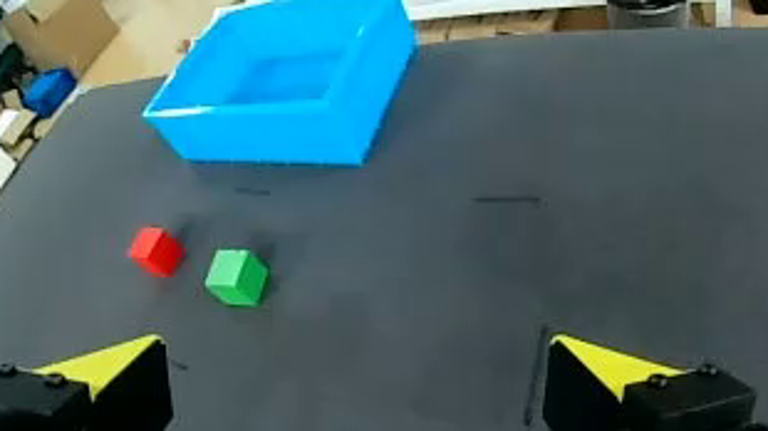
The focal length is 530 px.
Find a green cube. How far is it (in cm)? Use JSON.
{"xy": [239, 276], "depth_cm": 34.8}
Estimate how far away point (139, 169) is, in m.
0.55
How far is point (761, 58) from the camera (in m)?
0.33
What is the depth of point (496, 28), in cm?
162.3
